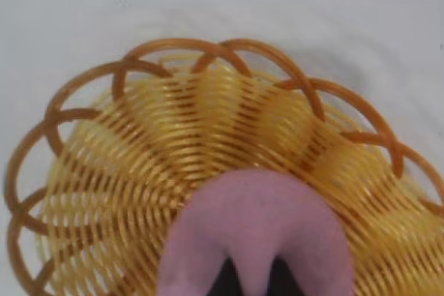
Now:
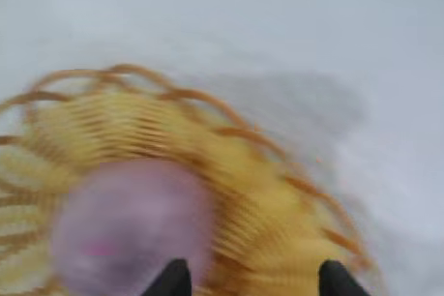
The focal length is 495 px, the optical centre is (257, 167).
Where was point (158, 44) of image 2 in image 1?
[264, 17]
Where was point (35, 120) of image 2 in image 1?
[120, 94]
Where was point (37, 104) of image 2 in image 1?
[127, 76]
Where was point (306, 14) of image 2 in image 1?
out of view
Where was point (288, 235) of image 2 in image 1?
[401, 263]
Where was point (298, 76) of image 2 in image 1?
[427, 74]
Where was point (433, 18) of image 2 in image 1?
out of view
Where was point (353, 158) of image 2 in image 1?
out of view
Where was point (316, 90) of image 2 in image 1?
out of view
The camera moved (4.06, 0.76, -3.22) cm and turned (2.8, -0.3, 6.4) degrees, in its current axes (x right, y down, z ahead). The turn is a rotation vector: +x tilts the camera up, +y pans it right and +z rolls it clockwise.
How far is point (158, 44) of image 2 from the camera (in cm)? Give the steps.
In image 1: (264, 17)
Lens distortion: small
Without the rotation = (264, 17) rotated by (-2.8, 0.3, -6.4) degrees = (251, 43)
Shift in x = 251 - 158 = 93 px
Pixels from centre = 251 - 257 = -6 px
Depth = (focal length * move right - pixels from centre * move ahead) / shift = (495 * 4.06 - (-6) * (-3.22)) / 93 = (2009.7 - 19.32) / 93 = 1990.38 / 93 = 21.4 cm
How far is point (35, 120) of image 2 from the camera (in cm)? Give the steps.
In image 1: (120, 94)
Lens distortion: small
Without the rotation = (120, 94) rotated by (-2.8, 0.3, -6.4) degrees = (118, 134)
Shift in x = 118 - 35 = 83 px
Pixels from centre = 118 - 257 = -139 px
Depth = (focal length * move right - pixels from centre * move ahead) / shift = (495 * 4.06 - (-139) * (-3.22)) / 83 = (2009.7 - 447.58) / 83 = 1562.12 / 83 = 18.8 cm
